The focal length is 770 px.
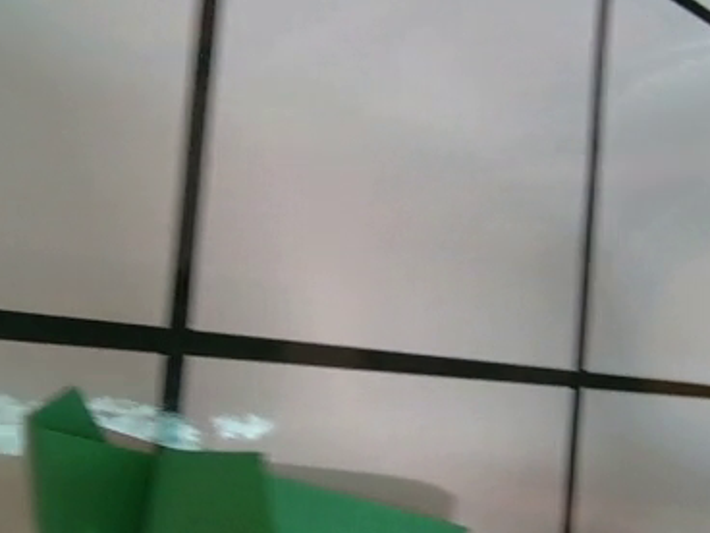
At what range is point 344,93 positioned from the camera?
5.36 inches

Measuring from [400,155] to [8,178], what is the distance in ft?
0.23

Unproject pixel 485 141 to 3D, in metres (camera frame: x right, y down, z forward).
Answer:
(0.026, -0.025, 0.158)

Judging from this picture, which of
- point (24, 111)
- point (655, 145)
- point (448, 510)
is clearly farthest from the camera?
point (655, 145)

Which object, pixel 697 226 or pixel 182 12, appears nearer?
pixel 182 12

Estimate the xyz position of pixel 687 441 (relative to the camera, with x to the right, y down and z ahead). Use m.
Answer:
(0.088, 0.046, 0.203)

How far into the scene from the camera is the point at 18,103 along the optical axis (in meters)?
0.10

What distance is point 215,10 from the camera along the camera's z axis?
0.12 meters

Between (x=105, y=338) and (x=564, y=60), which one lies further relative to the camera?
(x=564, y=60)

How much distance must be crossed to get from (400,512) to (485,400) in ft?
0.10

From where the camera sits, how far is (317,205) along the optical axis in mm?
131

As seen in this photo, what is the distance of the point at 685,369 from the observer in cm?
20.4

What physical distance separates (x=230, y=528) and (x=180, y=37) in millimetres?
72

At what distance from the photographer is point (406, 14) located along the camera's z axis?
14.6cm

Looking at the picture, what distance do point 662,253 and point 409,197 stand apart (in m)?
0.09

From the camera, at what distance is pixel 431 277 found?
147 mm

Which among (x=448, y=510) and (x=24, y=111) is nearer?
(x=24, y=111)

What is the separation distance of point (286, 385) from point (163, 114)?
4.7cm

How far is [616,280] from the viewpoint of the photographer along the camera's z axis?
185 mm

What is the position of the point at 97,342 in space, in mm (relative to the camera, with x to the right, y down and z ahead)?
(-37, 11, 106)

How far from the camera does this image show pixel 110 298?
108mm

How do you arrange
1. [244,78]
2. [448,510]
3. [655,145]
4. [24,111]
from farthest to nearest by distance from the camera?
[655,145] → [448,510] → [244,78] → [24,111]
